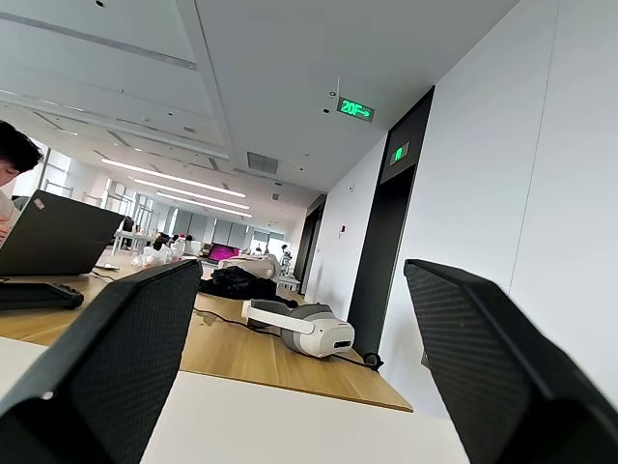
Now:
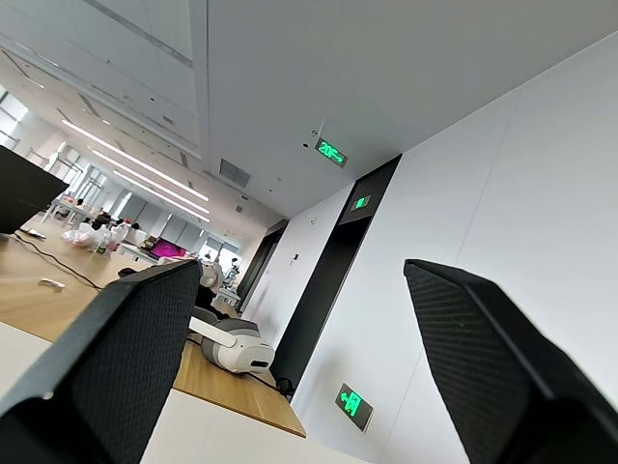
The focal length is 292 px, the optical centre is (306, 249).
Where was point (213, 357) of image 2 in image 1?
[296, 346]
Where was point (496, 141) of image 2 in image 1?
[546, 37]
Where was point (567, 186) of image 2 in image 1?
out of view
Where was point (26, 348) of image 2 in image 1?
hidden
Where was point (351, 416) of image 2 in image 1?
hidden
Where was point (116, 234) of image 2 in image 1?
[176, 250]
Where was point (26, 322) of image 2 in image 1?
hidden
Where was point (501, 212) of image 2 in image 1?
[573, 117]
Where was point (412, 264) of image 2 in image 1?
on the gripper
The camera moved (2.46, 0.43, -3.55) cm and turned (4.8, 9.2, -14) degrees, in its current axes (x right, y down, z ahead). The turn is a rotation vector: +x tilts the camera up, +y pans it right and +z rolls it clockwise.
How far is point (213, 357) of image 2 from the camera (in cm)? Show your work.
Match in image 1: (296, 346)
Lens distortion: small
Corrected for the turn = (296, 346) rotated by (-4.8, -9.2, 14) degrees = (220, 365)
Parallax in y = 365 - 357 = 8 px, too small to triangulate
Estimated depth ~ 63.1 cm
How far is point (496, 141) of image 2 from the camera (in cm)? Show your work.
Match in image 1: (546, 37)
Lens distortion: small
Corrected for the turn = (546, 37) rotated by (-4.8, -9.2, 14) degrees = (501, 141)
Parallax in x = 501 - 496 = 5 px, too small to triangulate
Estimated depth ~ 152.4 cm
